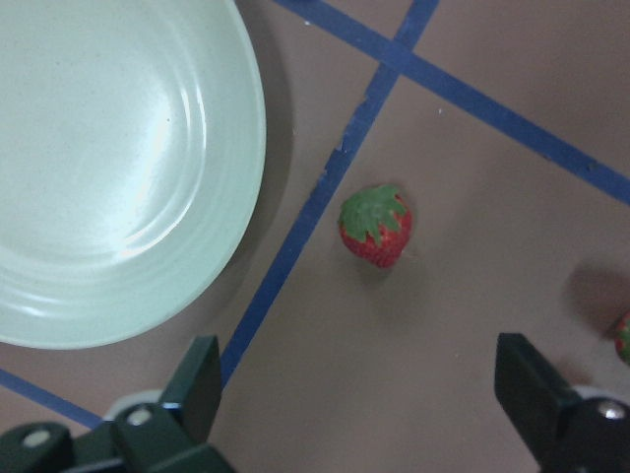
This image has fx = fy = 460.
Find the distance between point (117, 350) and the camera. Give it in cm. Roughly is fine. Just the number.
24

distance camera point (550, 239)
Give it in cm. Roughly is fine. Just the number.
21

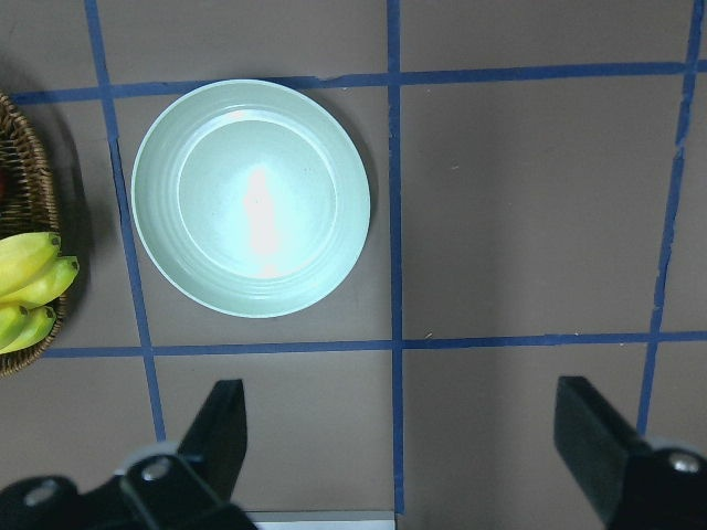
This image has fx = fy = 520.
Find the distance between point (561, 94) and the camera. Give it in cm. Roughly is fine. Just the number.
42

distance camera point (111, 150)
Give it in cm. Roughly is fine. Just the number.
44

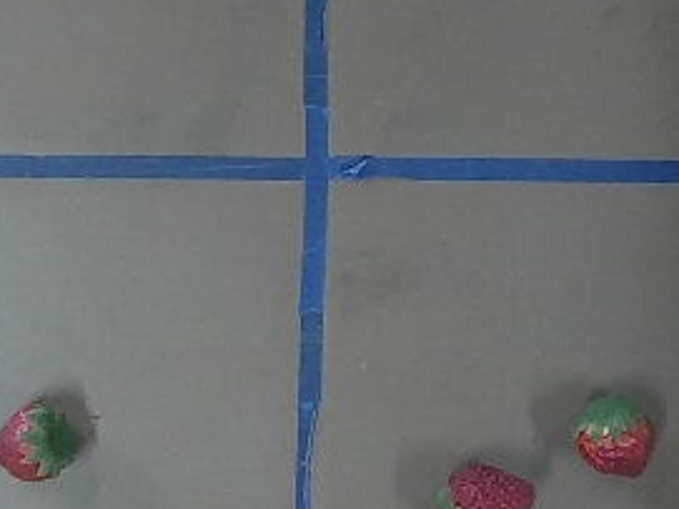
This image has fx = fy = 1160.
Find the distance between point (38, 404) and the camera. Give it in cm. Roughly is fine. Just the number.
49

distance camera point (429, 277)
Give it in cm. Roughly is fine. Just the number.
51

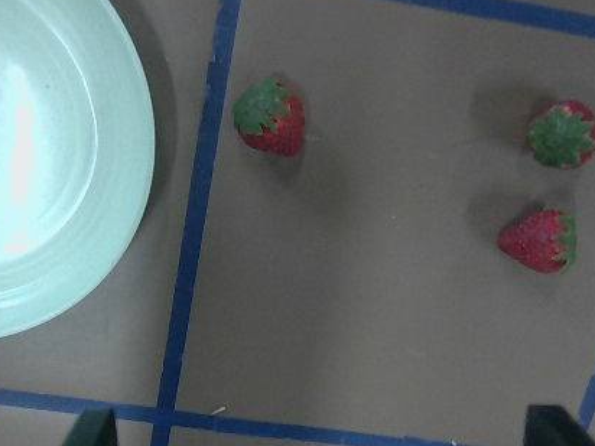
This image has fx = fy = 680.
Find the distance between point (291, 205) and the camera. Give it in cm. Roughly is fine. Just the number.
34

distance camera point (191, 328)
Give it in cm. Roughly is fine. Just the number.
35

